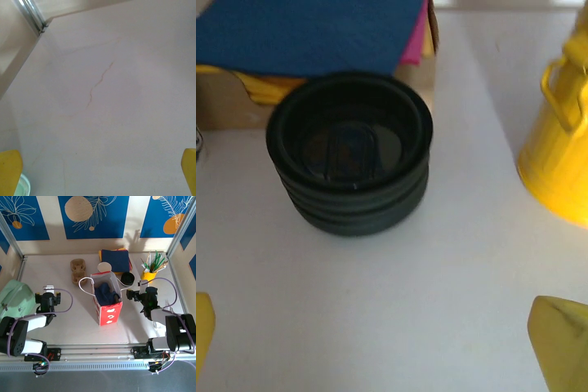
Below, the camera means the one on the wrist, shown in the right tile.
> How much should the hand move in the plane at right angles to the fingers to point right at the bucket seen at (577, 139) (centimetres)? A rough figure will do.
10 centimetres right, 3 centimetres up
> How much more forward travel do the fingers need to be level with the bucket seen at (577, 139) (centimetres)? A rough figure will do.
9 centimetres
